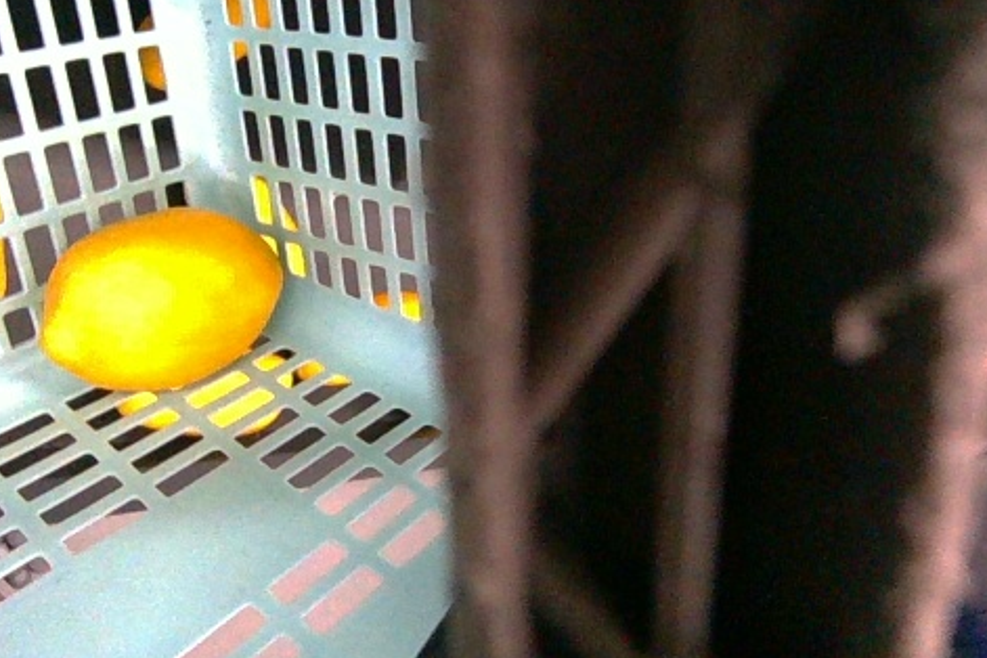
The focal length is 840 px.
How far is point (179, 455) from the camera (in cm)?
28.7
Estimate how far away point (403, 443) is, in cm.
28.7
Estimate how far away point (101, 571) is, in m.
0.242
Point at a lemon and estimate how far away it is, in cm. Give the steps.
Pixel: (158, 298)
Opposite edges: (139, 219), (180, 383)
Apparent span = sqrt((180 - 139)^2 + (383 - 219)^2) = 169 px
Actual span ≈ 6.2 cm
Depth = focal length * actual span / apparent span = 840 * 6.2 / 169 = 30.8 cm
